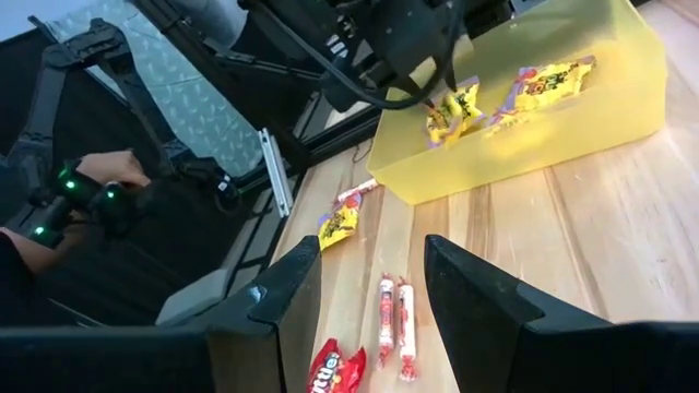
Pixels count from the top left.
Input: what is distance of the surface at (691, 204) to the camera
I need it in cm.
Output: About 22.5 cm.
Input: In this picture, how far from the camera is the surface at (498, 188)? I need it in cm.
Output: About 33.7 cm.
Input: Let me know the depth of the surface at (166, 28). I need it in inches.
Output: About 19.9 in.
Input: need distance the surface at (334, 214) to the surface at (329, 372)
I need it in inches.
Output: About 8.6 in.
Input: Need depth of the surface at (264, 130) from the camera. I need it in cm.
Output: About 59.9 cm.
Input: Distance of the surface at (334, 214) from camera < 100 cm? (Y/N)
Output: Y.
